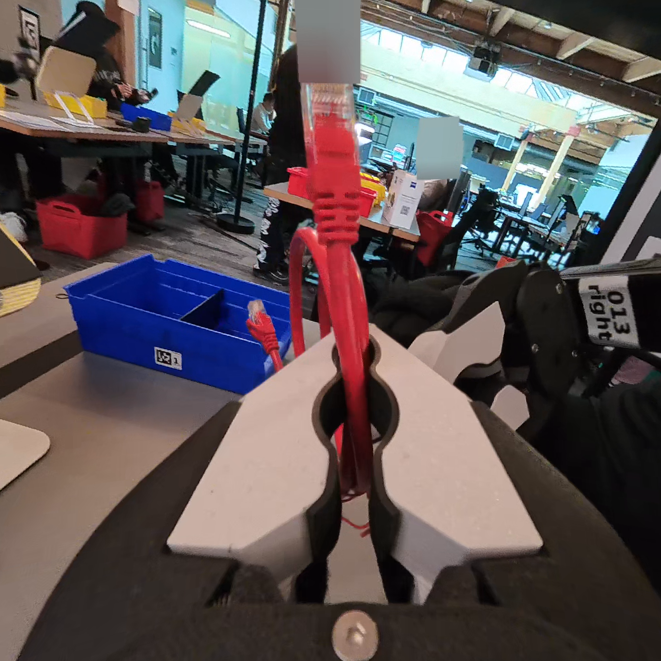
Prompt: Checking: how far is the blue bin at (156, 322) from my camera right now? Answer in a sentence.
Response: Its depth is about 56.0 cm.

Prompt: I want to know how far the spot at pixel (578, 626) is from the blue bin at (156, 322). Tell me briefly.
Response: Looks like 58.3 cm.

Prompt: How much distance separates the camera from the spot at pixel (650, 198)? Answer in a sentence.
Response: The camera is 56.0 cm from the spot at pixel (650, 198).

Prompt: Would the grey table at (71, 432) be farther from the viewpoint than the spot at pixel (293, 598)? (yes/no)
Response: Yes

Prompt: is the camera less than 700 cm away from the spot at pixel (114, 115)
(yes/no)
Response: Yes

